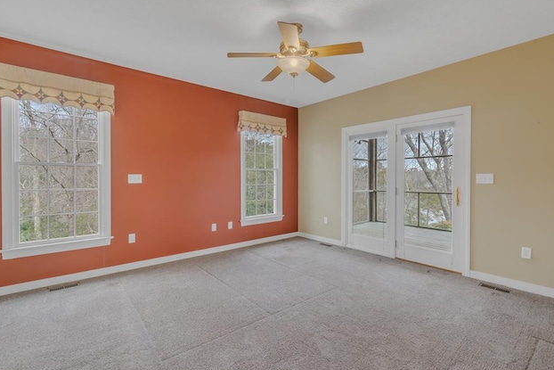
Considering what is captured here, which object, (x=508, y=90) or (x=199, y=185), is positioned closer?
(x=508, y=90)

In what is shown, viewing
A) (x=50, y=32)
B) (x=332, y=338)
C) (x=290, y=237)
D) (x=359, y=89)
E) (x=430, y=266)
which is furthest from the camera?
(x=290, y=237)

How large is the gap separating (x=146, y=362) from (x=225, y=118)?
3.58 m

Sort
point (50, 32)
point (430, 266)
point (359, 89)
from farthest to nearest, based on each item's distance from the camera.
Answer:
point (359, 89) → point (430, 266) → point (50, 32)

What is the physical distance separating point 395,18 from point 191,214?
140 inches

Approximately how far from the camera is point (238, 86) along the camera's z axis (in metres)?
4.35

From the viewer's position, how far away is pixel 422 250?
379cm

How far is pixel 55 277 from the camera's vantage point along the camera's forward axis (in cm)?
309

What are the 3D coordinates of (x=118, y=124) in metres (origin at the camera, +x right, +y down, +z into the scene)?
(-2.05, -0.78, 3.47)

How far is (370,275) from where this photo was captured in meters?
3.40

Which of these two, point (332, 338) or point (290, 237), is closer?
point (332, 338)

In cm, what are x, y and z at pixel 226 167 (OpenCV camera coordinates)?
(-85, -30, 455)

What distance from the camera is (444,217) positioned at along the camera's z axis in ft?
11.8

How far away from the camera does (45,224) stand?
10.2 feet

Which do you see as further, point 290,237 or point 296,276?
point 290,237

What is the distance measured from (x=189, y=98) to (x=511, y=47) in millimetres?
4104

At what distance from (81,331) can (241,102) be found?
380 cm

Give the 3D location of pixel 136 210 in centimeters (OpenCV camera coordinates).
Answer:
(-191, 35, 365)

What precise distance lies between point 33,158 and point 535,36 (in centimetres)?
555

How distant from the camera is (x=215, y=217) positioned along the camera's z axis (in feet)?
14.5

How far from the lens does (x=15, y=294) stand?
2838mm

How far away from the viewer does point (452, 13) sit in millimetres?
2416

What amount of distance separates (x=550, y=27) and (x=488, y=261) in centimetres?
251
